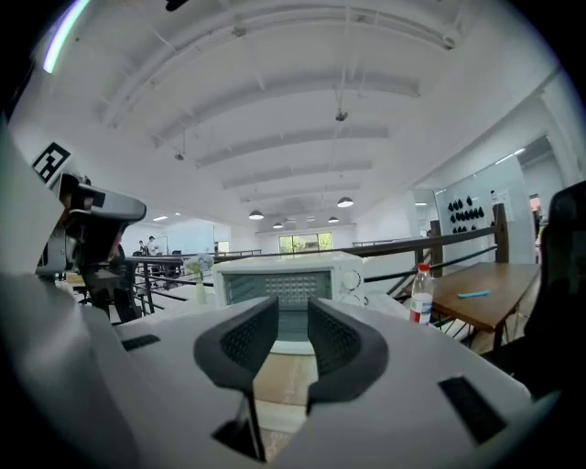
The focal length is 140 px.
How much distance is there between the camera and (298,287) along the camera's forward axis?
582 millimetres

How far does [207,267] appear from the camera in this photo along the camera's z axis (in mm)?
669

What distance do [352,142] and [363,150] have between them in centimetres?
57.8

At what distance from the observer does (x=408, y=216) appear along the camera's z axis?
3.047 m

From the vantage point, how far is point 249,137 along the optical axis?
2.878 m

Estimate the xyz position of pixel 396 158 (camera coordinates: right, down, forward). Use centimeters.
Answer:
(257.9, -182.1, 272.9)

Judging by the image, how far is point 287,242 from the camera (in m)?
6.484

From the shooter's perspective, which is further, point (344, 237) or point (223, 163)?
point (344, 237)

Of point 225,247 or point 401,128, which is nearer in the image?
point 401,128

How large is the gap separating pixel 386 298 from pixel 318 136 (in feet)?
11.744

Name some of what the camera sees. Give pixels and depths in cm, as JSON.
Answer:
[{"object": "oven", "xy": [288, 280], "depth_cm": 58.9}]

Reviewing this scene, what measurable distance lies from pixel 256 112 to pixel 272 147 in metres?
1.001

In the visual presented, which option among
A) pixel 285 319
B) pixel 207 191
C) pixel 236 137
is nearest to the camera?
pixel 285 319

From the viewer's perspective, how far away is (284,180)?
4.878 meters

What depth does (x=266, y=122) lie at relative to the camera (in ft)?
8.141

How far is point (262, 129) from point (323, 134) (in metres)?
1.471

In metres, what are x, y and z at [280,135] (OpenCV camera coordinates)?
(-0.306, -2.340, 2.931)

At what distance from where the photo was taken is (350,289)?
1.004 feet
